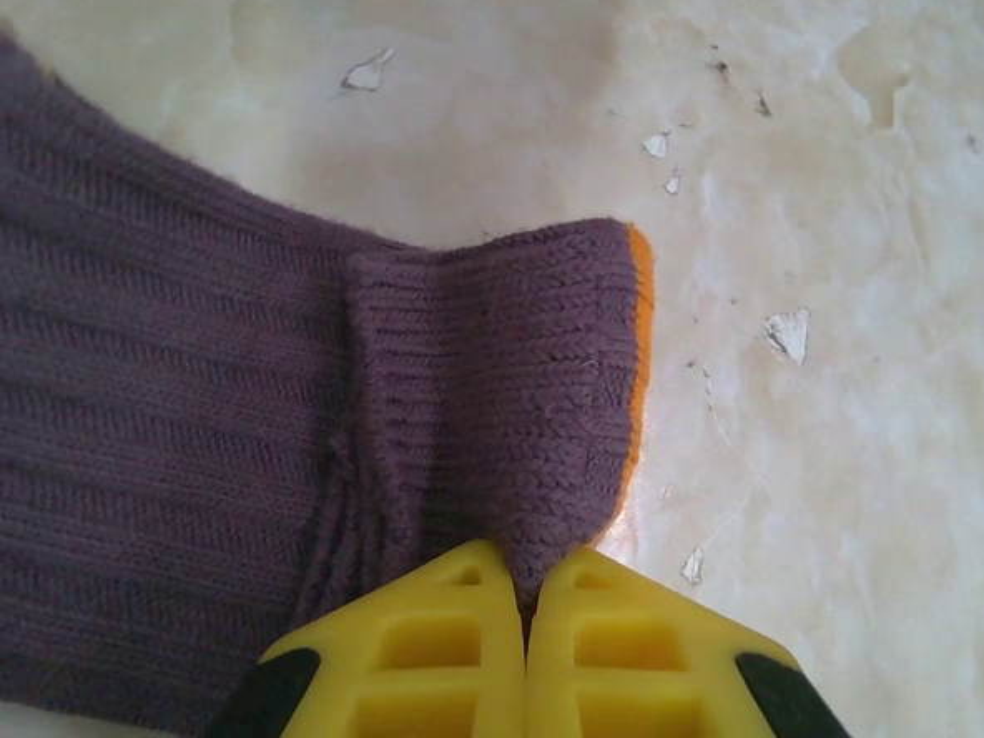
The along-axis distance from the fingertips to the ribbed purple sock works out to 24 mm.
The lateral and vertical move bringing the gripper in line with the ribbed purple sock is 43 mm left and 15 mm up.
